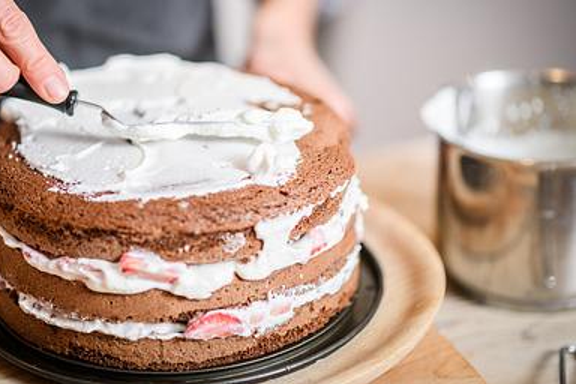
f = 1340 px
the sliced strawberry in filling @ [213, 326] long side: 32 millimetres.
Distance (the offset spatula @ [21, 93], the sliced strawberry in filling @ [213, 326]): 182 millimetres.
